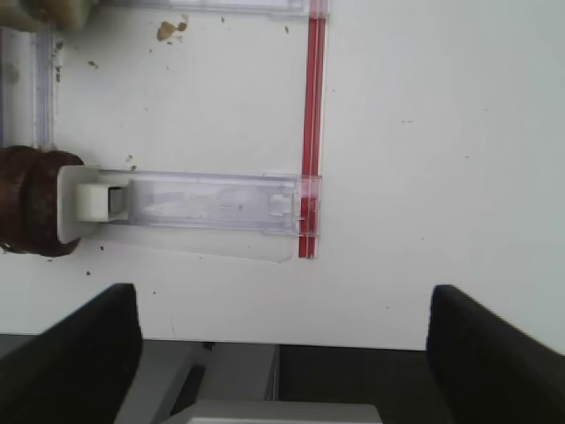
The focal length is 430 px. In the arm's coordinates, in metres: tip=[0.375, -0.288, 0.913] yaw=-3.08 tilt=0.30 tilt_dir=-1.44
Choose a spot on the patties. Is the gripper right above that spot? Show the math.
Patties: pixel (31, 213)
Spot straight below the gripper: (287, 232)
Offset right in the image ≈ -0.122 m
Offset up in the image ≈ 0.019 m
Image right, in the arm's axes = (cos(yaw), sin(yaw)) = (cos(-3.08), sin(-3.08)) = (-0.998, -0.062)
Image up, in the arm's axes = (-sin(yaw), cos(yaw)) = (0.062, -0.998)
Move = offset right * image right + offset up * image up = -0.122 * (-0.998, -0.062) + 0.019 * (0.062, -0.998) = (0.123, -0.011) m
New position = tip + move = (0.375, -0.288) + (0.123, -0.011) = (0.498, -0.299) m
Distance to move = sqrt(0.123^2 + (-0.011)^2) = 0.123 m
Lined up (within 0.02 m)? 0.123 >= 0.02, so no
